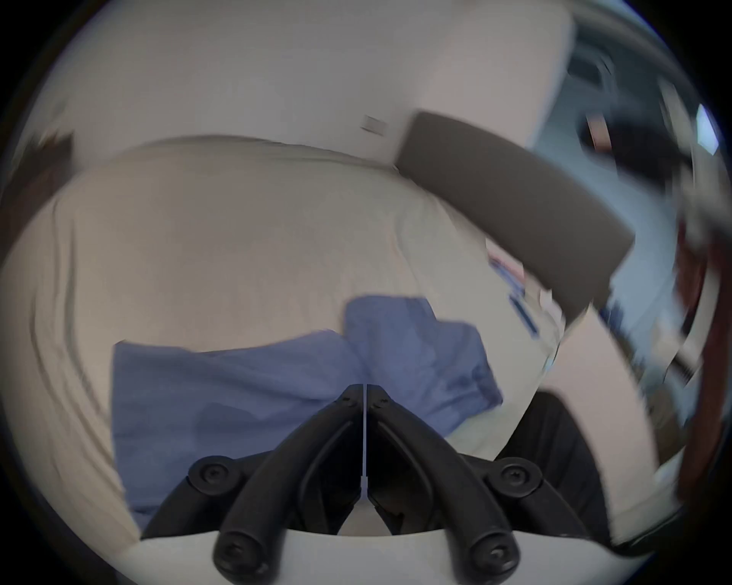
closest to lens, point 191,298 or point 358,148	point 191,298
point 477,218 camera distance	981mm
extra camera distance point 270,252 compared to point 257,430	166mm
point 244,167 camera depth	530mm
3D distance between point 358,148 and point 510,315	1372mm
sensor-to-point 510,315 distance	485mm
